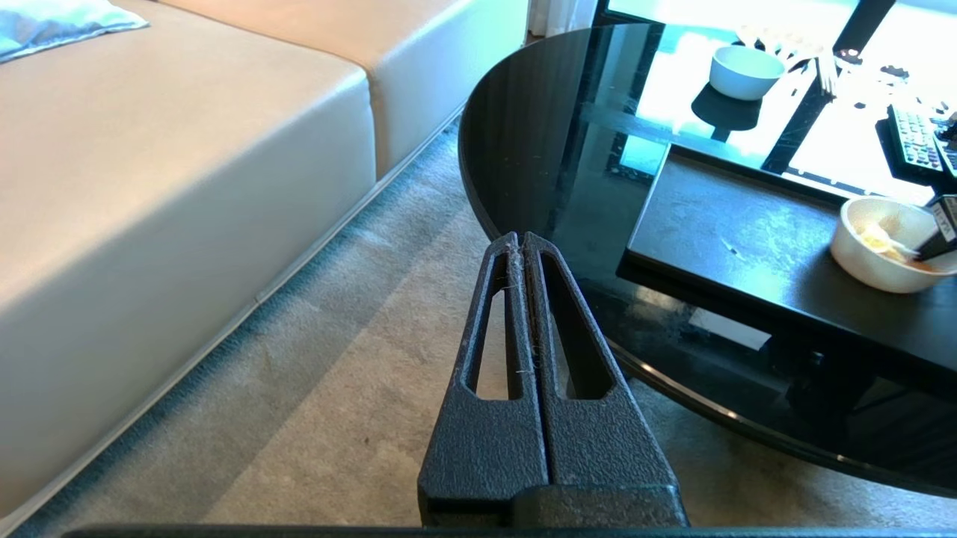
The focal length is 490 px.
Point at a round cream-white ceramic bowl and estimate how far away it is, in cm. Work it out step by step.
Pixel: (745, 68)
Endpoints: (711, 64), (775, 82)
Apparent span = √((775 − 711)² + (82 − 64)²) = 66 px
True span ≈ 10.4 cm
Distance = focal length × true span ÷ apparent span = 490 × 10.4 ÷ 66 = 77.2 cm
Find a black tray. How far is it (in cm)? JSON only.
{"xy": [736, 225], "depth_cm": 58.5}
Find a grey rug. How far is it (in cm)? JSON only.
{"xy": [280, 439], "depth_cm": 83.6}
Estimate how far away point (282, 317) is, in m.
1.006
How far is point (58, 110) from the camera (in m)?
0.690
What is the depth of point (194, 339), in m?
0.758
